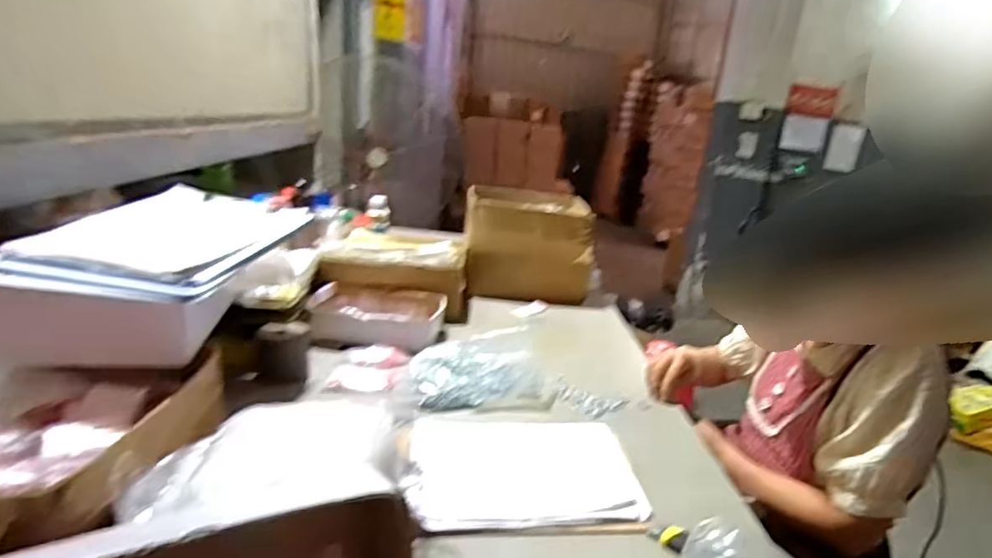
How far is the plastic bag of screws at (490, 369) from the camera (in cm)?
99.9
